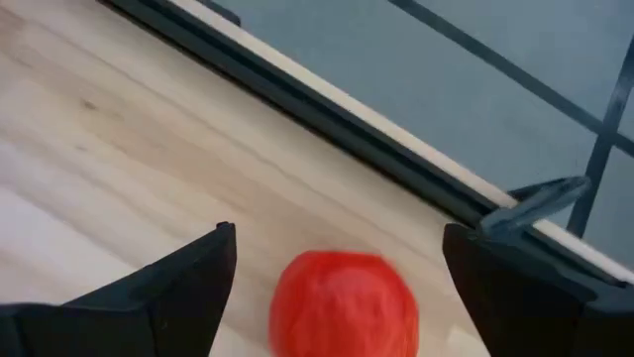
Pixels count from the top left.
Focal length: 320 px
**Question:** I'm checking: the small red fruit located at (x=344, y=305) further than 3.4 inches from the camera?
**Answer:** Yep.

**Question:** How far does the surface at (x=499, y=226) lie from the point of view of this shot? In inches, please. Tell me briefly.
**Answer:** Estimated at 8.6 inches.

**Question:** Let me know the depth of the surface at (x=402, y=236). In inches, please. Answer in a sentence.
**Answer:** It's about 8.8 inches away.

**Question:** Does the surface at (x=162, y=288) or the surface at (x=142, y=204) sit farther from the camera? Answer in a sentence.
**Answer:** The surface at (x=142, y=204) is deeper.

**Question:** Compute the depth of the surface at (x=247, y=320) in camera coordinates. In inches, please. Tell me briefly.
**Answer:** Looks like 7.6 inches.

